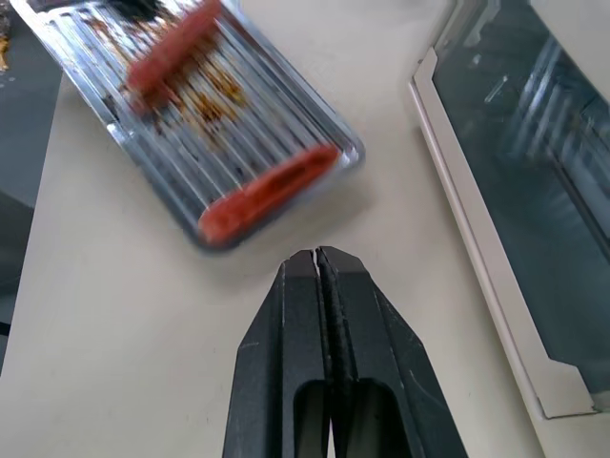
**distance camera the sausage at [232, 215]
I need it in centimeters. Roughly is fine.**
21 cm

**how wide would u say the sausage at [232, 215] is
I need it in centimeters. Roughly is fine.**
2 cm

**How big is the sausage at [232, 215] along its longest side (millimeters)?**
100 mm

